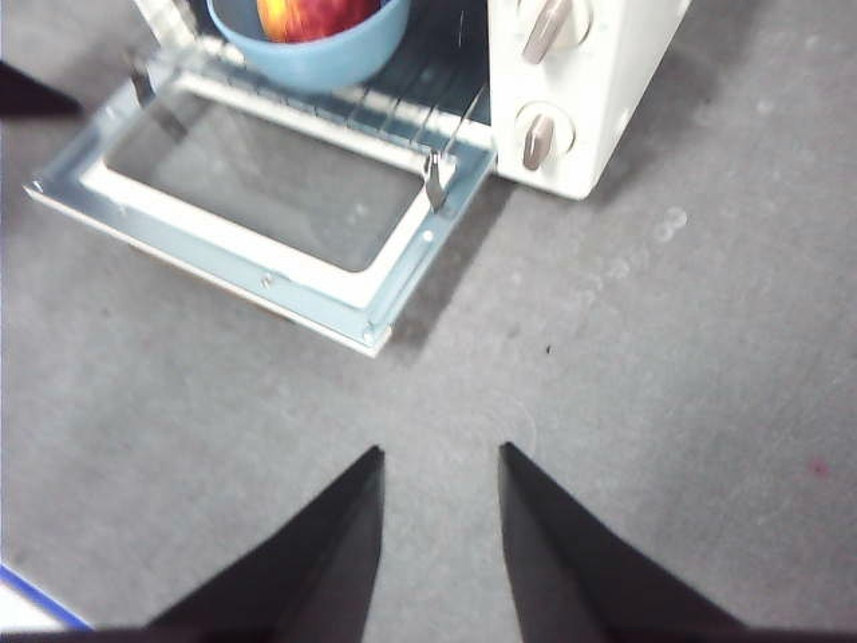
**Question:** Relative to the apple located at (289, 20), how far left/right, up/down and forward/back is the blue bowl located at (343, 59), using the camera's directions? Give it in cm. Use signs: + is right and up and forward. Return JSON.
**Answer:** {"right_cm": 3.3, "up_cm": -2.7, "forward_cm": -1.0}

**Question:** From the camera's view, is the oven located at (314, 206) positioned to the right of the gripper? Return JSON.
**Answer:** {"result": false}

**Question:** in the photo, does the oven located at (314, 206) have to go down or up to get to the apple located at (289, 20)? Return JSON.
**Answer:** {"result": "up"}

